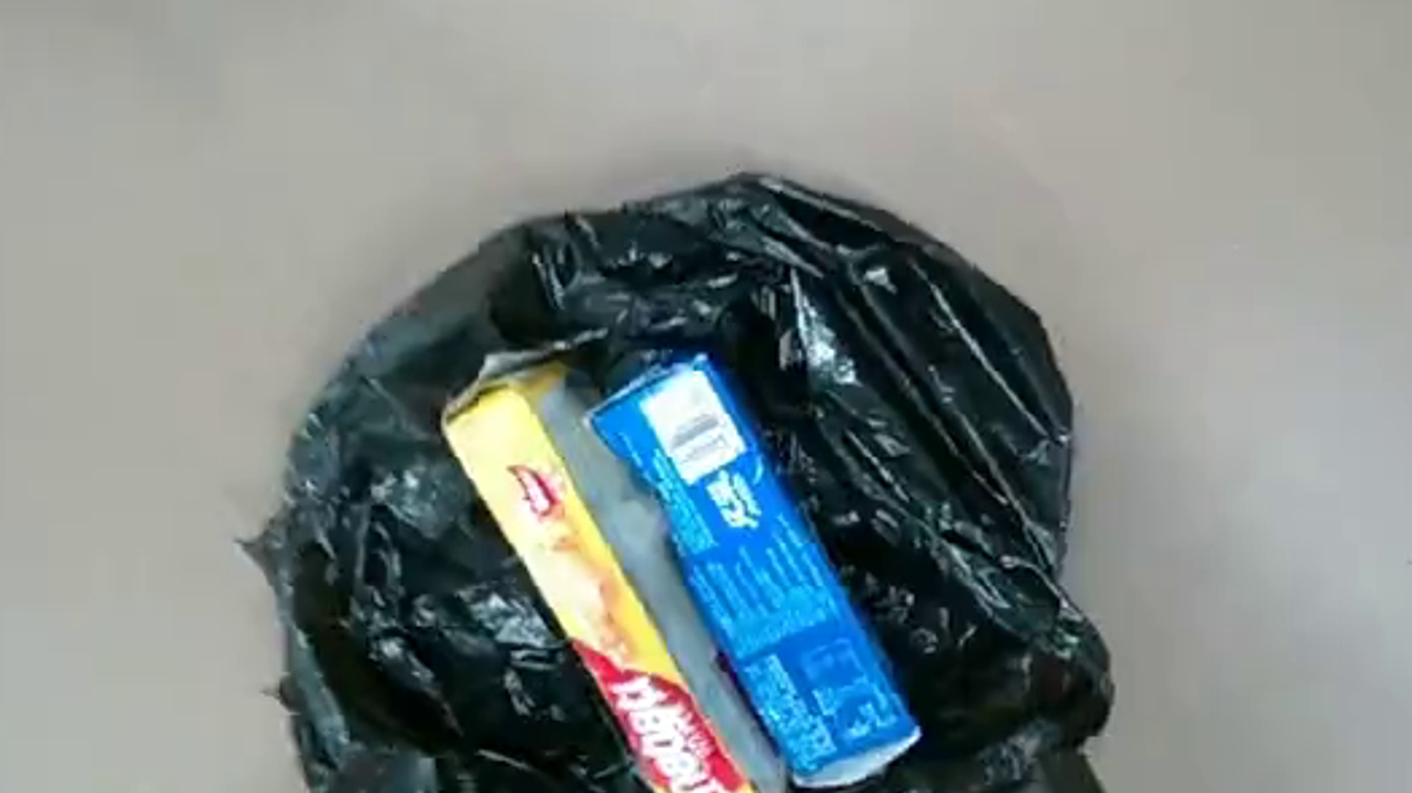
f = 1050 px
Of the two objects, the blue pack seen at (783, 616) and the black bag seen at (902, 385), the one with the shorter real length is the blue pack.
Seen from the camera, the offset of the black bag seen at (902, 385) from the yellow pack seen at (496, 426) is 14.5 cm right, 1.5 cm up and 3.7 cm forward.
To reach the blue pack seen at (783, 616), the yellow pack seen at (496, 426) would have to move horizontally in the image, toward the right.
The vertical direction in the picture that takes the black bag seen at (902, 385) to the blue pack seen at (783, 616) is down.
